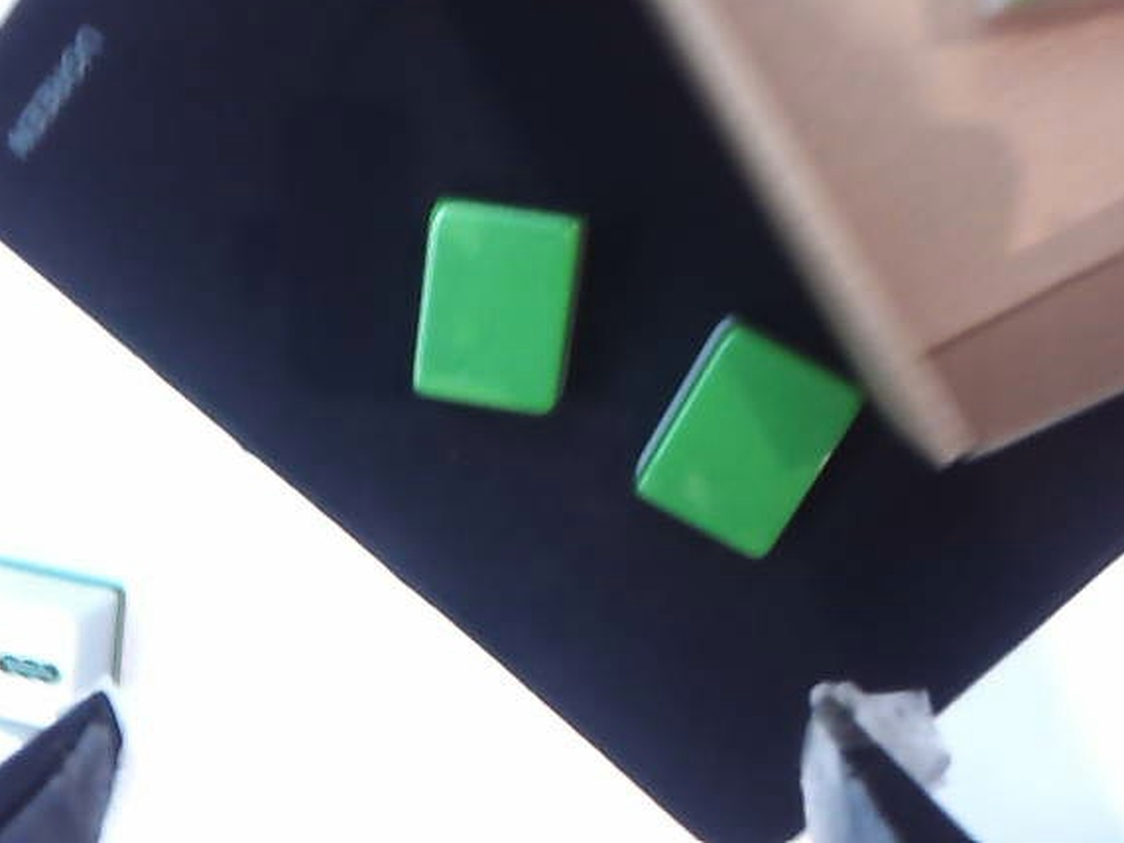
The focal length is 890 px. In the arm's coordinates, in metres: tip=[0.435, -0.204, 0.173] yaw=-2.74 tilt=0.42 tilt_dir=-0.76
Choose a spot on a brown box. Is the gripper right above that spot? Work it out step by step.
Brown box: at (957, 162)
Spot straight below the gripper: (602, 464)
Error right in the picture ≈ 0.077 m
Error up in the picture ≈ 0.074 m
Picture right, in the arm's axes = (cos(yaw), sin(yaw)) = (cos(-2.74), sin(-2.74)) = (-0.920, -0.391)
Picture up, in the arm's axes = (-sin(yaw), cos(yaw)) = (0.391, -0.920)
Move = error right × picture right + error up × picture up = 0.077 × (-0.920, -0.391) + 0.074 × (0.391, -0.920) = (-0.042, -0.098) m
Target = tip + move = (0.435, -0.204) + (-0.042, -0.098) = (0.393, -0.302) m
Distance to move = √((-0.042)² + (-0.098)²) = 0.107 m
Lined up (within 0.02 m)? 0.107 ≥ 0.02, so no
